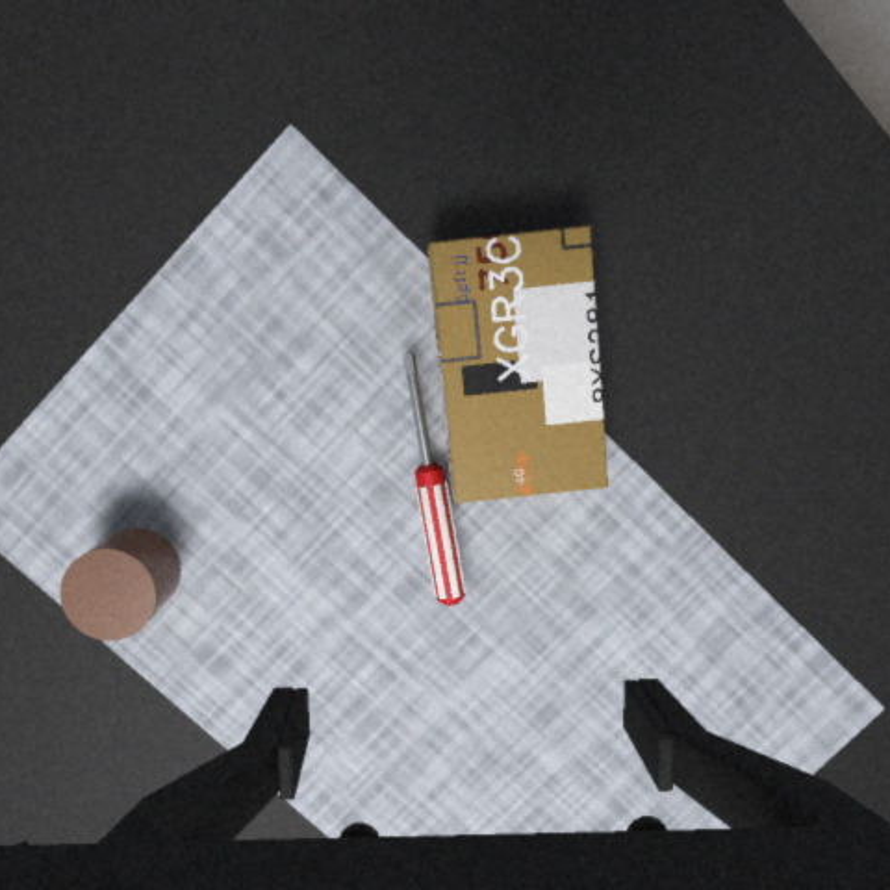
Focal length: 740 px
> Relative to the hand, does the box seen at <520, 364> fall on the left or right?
right
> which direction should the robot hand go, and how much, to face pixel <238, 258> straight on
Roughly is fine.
left by 9 cm; up by 11 cm
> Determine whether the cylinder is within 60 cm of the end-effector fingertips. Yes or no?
yes
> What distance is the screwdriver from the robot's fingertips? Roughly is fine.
22 cm
